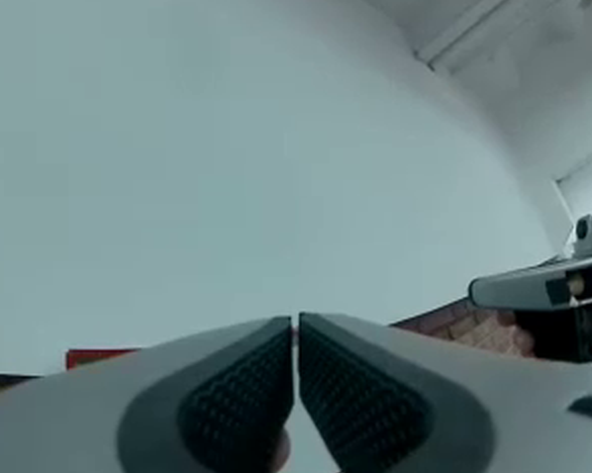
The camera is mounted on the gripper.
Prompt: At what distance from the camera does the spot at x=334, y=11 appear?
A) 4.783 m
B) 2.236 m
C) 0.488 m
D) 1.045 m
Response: D

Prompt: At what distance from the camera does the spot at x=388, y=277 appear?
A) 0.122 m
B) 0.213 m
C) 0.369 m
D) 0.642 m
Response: D

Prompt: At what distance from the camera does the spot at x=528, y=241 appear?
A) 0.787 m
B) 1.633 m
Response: B

